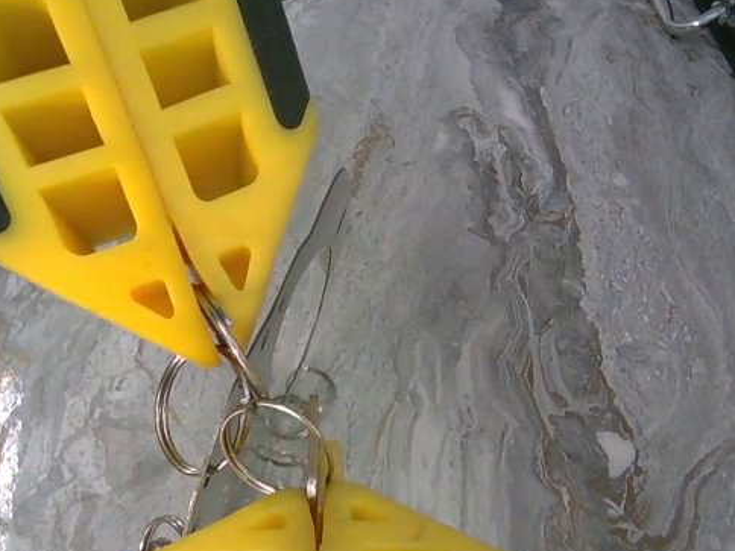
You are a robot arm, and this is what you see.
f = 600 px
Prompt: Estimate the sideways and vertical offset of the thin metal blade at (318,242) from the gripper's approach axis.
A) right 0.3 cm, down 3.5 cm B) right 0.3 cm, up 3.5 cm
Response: A

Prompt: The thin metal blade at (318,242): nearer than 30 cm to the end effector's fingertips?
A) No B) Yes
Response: B

